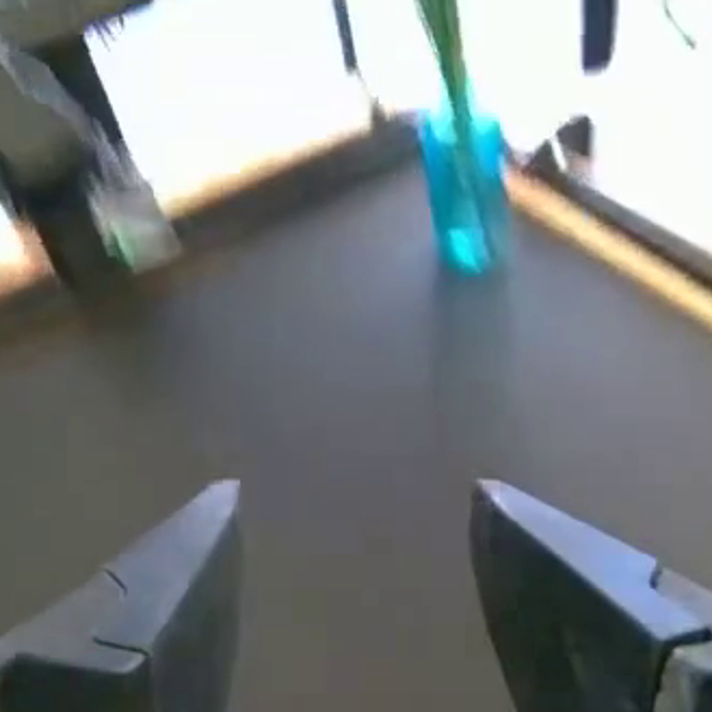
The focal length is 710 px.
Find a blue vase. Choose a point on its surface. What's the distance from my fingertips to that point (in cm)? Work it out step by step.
Where the fingertips would meet: pixel (376, 510), depth ≈ 10.9 cm
Blue vase: pixel (468, 198), depth ≈ 50.6 cm
Ahead = object depth - fingertip depth = 50.6 - 10.9 = 39.7 cm
Right of the fingertips ≈ 10.5 cm
Down from the fingertips ≈ -15.7 cm
Total distance = √(ahead² + right² + down²) = √(39.7² + 10.5² + (-15.7)²) = 44.0 cm
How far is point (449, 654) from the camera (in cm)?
33.3
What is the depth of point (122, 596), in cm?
6.8
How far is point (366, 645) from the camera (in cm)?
34.4
